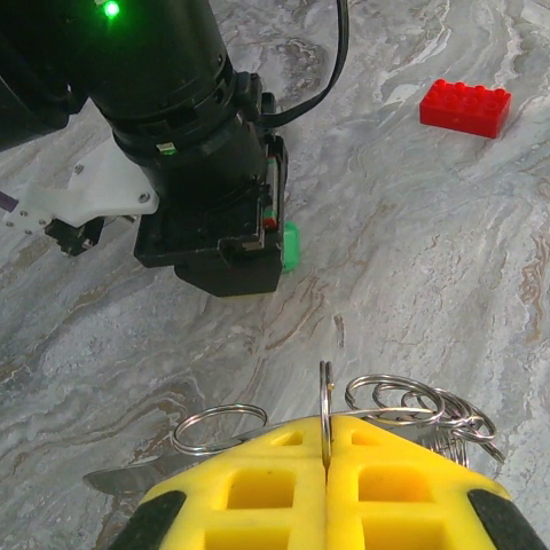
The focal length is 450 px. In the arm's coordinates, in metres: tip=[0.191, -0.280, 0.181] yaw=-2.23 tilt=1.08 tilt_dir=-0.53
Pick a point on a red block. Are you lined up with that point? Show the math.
Red block: pixel (473, 109)
Going straight down, the gripper lands at: (400, 530)
Error right in the picture ≈ 0.087 m
Error up in the picture ≈ 0.281 m
Picture right, in the arm's axes = (cos(yaw), sin(yaw)) = (cos(-2.23), sin(-2.23)) = (-0.612, -0.790)
Picture up, in the arm's axes = (-sin(yaw), cos(yaw)) = (0.790, -0.612)
Move = error right * picture right + error up * picture up = 0.087 * (-0.612, -0.790) + 0.281 * (0.790, -0.612) = (0.169, -0.241) m
Target = tip + move = (0.191, -0.280) + (0.169, -0.241) = (0.360, -0.521) m
Length of the move = sqrt(0.169^2 + (-0.241)^2) = 0.294 m
Lined up (within 0.02 m)? 0.294 >= 0.02, so no
